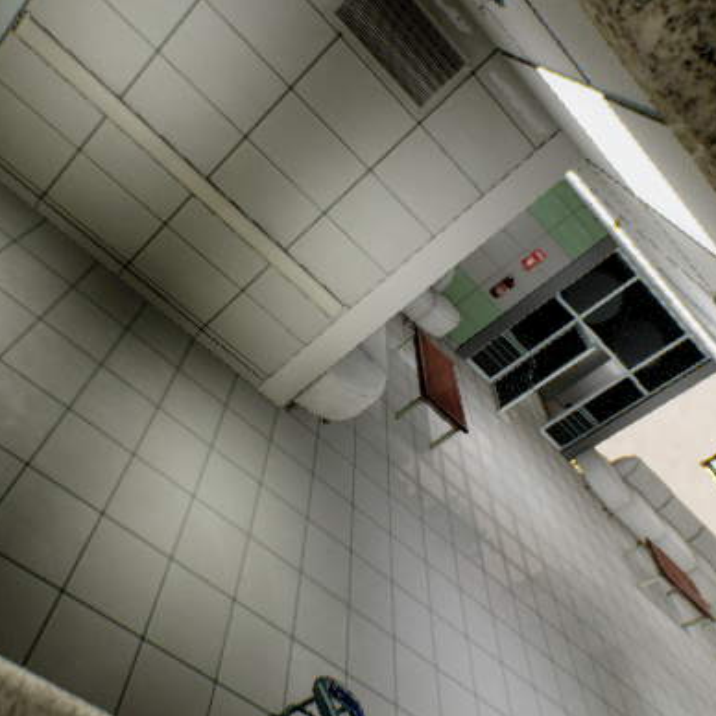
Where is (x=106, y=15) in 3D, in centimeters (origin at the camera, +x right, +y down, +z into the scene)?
(-172, -234, 378)

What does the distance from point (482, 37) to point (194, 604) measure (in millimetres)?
4028

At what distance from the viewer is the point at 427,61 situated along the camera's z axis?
389cm

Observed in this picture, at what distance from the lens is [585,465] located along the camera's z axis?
1195 centimetres

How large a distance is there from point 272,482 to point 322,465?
2.51 feet

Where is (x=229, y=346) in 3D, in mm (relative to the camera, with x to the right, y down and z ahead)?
(-1136, -123, 5187)

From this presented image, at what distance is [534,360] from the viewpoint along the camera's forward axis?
10948 millimetres

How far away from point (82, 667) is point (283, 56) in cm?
377

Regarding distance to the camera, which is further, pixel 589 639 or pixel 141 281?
pixel 589 639

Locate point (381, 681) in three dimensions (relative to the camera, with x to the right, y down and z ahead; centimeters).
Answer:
(16, 227, 442)

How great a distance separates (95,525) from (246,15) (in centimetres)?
334

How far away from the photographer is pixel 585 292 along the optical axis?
1041 cm

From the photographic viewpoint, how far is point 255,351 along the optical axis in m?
5.21

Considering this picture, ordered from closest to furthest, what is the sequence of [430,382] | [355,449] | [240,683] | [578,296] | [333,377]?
[240,683] < [333,377] < [355,449] < [430,382] < [578,296]

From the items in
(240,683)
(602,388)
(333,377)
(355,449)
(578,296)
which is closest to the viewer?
(240,683)

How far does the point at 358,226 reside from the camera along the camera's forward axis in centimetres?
456

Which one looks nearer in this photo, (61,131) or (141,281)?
(61,131)

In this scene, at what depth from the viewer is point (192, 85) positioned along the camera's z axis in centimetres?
401

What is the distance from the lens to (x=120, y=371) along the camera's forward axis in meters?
4.20

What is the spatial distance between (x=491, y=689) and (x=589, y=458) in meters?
7.43

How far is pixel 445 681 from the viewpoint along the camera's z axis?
499 cm

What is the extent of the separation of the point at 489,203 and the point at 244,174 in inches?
73.9

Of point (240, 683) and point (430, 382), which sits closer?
point (240, 683)
